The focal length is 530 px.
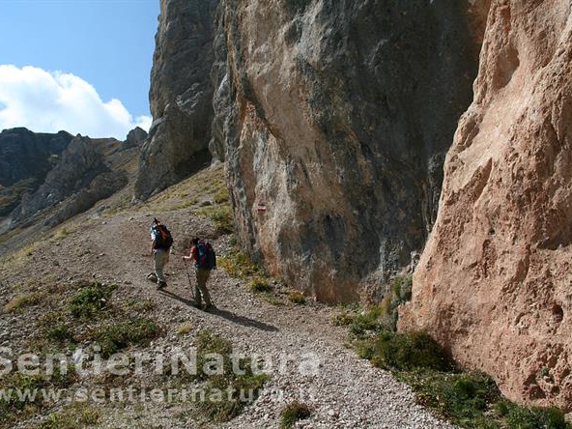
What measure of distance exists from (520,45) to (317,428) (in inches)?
336

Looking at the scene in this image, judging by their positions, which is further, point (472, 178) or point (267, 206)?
point (267, 206)

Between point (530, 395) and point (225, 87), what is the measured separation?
2455 cm

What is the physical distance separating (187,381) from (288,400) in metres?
2.92

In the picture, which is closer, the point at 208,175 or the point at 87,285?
the point at 87,285

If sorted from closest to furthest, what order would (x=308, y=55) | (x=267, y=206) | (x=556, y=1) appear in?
(x=556, y=1), (x=308, y=55), (x=267, y=206)

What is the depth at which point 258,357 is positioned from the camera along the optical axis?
42.7 ft

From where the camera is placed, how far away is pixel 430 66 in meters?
14.9

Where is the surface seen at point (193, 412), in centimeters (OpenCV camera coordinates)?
(-195, 417, 1122)

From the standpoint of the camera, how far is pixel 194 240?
17401mm

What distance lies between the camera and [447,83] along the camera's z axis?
14.5m

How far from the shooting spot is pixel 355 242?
56.8 ft

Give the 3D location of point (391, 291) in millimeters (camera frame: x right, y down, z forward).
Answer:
(2974, 2161, 15031)

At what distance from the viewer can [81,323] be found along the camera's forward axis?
16389 millimetres

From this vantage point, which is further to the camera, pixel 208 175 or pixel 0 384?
pixel 208 175

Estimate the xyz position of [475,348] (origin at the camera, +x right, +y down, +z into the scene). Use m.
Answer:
(3.89, 2.75, 10.99)

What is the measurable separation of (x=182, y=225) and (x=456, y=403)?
783 inches

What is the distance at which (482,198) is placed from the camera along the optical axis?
11.0m

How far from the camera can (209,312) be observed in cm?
1692

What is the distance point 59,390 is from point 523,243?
1092 cm

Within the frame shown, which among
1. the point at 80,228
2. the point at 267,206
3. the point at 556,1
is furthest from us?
the point at 80,228

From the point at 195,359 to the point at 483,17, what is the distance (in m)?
11.3

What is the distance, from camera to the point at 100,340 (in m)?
15.0
